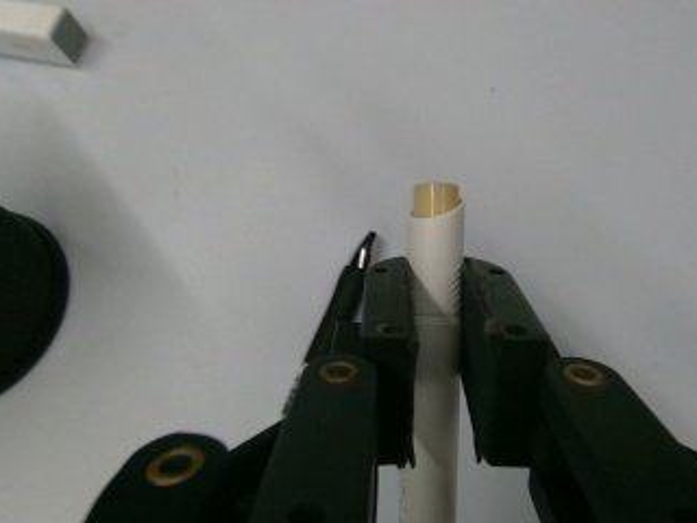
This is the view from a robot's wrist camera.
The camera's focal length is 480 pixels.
Compared with the point at 360,195, is the cream stick at 436,327 closer to the camera?
yes
which one closer to camera, the point at 18,53 or the point at 617,293?
the point at 617,293
How far is the point at 62,330 from where the picture was taken?
about 195 millimetres
Camera distance of the point at 223,369?
about 180 millimetres
